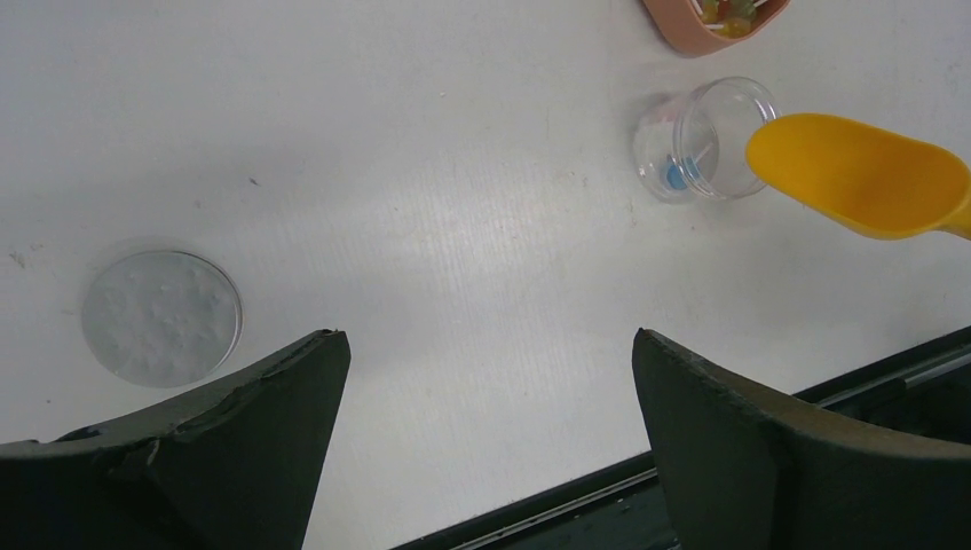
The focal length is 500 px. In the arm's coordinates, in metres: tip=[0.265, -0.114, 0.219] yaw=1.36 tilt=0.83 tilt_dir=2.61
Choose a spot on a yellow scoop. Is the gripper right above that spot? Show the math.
Yellow scoop: pixel (881, 180)
Where the gripper would land: (396, 278)
Error right in the image ≈ 0.274 m
Error up in the image ≈ 0.065 m
Image right, in the arm's axes = (cos(yaw), sin(yaw)) = (cos(1.36), sin(1.36)) = (0.209, 0.978)
Image up, in the arm's axes = (-sin(yaw), cos(yaw)) = (-0.978, 0.209)
Move = error right × image right + error up × image up = 0.274 × (0.209, 0.978) + 0.065 × (-0.978, 0.209) = (-0.006, 0.282) m
New position = tip + move = (0.265, -0.114) + (-0.006, 0.282) = (0.259, 0.168) m
Distance to move = √((-0.006)² + 0.282²) = 0.282 m
Lined up (within 0.02 m)? 0.282 ≥ 0.02, so no
